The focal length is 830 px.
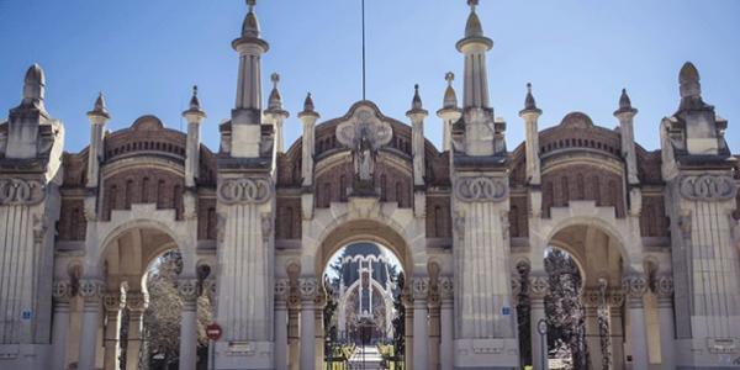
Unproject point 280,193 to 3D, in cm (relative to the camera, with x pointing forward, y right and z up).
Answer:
(3275, -354, -32)

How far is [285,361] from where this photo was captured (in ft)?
104

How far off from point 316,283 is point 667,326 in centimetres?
1365

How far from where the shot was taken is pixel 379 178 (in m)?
32.8

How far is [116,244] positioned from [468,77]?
17.3 metres

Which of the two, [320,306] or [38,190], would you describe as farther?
[320,306]

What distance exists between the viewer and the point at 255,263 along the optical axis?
101 feet

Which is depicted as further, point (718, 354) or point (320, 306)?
point (320, 306)

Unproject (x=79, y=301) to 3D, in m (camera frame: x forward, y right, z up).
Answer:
(34.69, -12.16, -4.88)

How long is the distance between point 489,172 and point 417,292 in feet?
17.5

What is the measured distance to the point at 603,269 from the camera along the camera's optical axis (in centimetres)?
3866

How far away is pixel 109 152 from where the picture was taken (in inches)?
1315

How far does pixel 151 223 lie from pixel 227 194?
145 inches

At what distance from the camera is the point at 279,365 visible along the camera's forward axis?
103ft

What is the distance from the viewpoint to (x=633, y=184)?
32562 mm

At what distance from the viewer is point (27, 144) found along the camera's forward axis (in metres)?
31.7

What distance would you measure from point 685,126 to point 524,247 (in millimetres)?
7931

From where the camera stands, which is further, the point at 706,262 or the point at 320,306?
the point at 320,306

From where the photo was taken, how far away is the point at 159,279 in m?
53.9

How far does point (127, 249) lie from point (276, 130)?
29.1 feet

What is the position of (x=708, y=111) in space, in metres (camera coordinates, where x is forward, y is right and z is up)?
(32.72, 13.37, 2.90)
